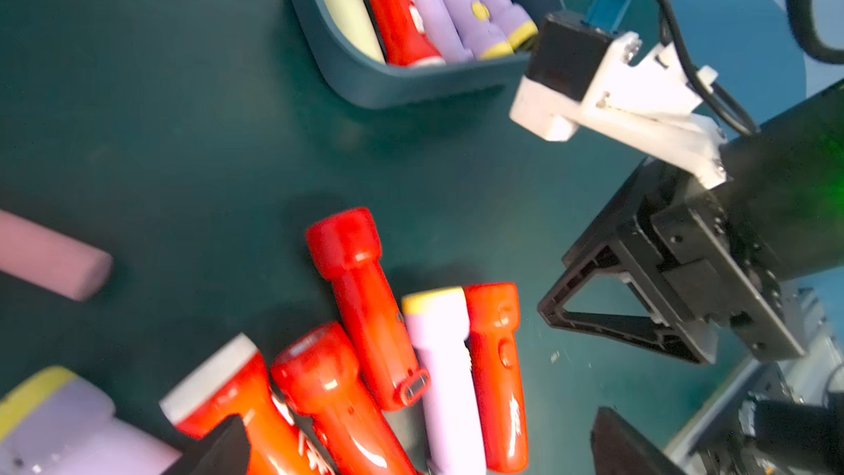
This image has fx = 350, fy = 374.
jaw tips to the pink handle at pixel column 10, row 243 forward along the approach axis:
8 cm
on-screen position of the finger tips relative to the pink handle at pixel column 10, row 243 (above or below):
Below
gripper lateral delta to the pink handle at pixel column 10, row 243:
Left: 19 cm
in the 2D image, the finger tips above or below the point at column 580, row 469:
Above
